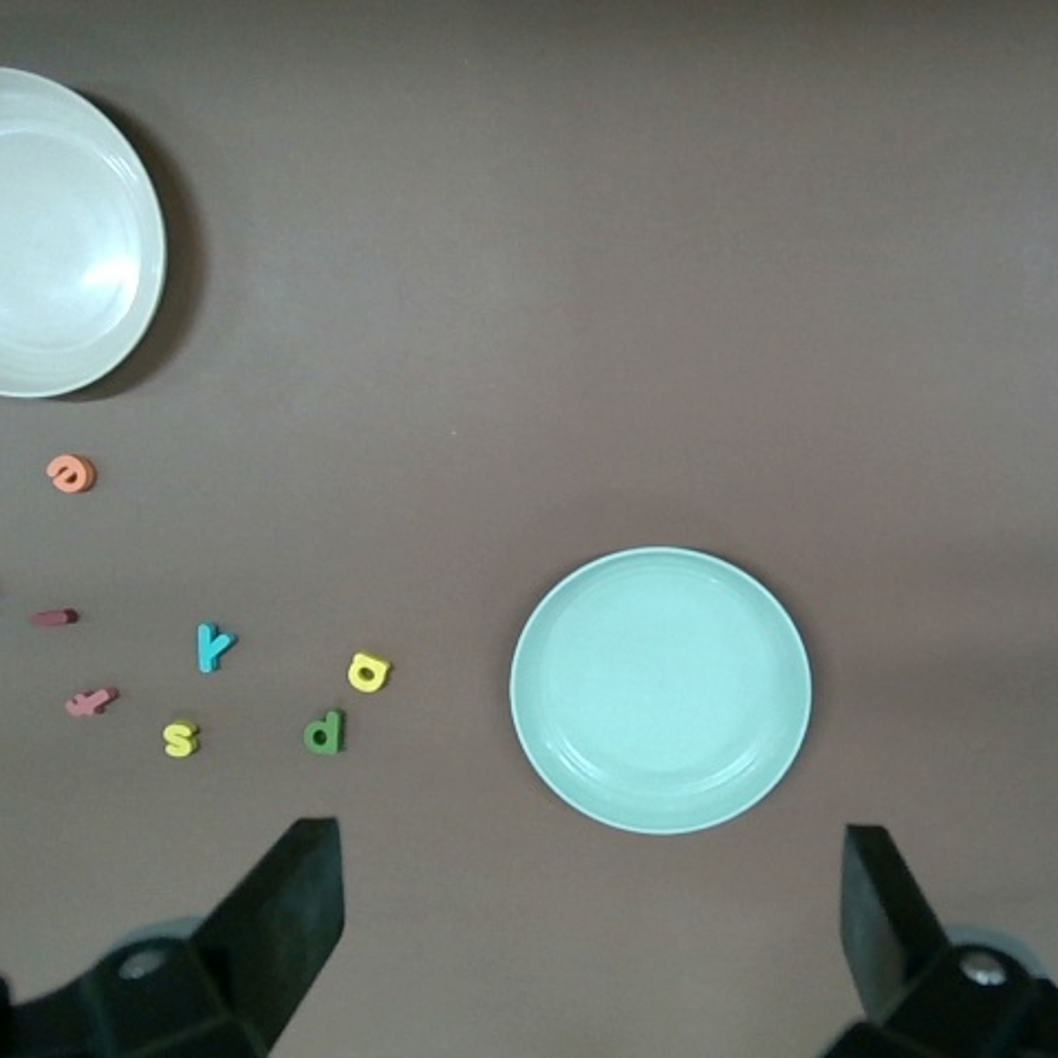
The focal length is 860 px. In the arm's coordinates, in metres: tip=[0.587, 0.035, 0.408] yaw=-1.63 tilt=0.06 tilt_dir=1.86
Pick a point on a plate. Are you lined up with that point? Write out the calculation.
Plate: at (662, 677)
Spot straight below the gripper: (669, 537)
Error right in the image ≈ -0.006 m
Error up in the image ≈ -0.096 m
Image right, in the arm's axes = (cos(yaw), sin(yaw)) = (cos(-1.63), sin(-1.63)) = (-0.059, -0.998)
Image up, in the arm's axes = (-sin(yaw), cos(yaw)) = (0.998, -0.059)
Move = error right × image right + error up × image up = -0.006 × (-0.059, -0.998) + (-0.096) × (0.998, -0.059) = (-0.095, 0.012) m
New position = tip + move = (0.587, 0.035) + (-0.095, 0.012) = (0.492, 0.047) m
Length of the move = √((-0.095)² + 0.012²) = 0.096 m
Lined up (within 0.02 m)? 0.096 ≥ 0.02, so no
